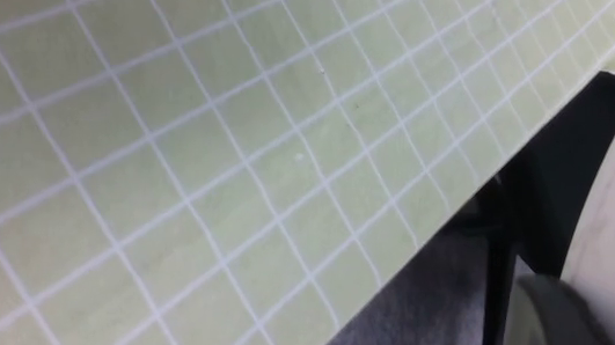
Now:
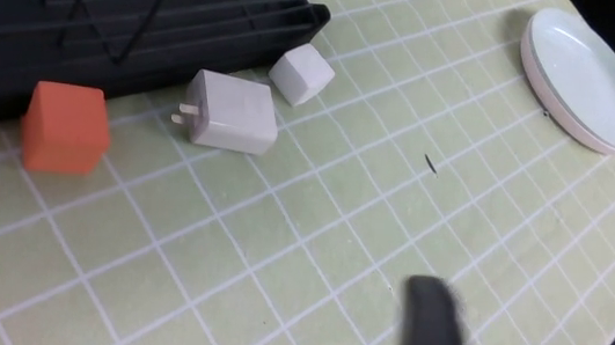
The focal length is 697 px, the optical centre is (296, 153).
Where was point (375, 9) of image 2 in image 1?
out of view
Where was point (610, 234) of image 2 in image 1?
[543, 37]
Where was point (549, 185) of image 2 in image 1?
out of view
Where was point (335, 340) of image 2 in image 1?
[263, 120]
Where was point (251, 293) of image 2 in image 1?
[178, 66]
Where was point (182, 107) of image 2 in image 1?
out of view
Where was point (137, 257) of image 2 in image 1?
[49, 17]
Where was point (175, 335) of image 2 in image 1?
[94, 101]
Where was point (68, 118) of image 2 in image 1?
out of view
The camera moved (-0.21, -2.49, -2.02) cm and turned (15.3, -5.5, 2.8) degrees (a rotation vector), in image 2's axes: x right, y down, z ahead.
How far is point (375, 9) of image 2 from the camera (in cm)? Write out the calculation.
Same point in image 1: out of view, so can't triangulate
Depth by eye ≈ 69.2 cm
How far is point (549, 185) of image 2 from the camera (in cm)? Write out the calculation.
Same point in image 1: out of view, so can't triangulate
Depth by eye ≈ 69.5 cm
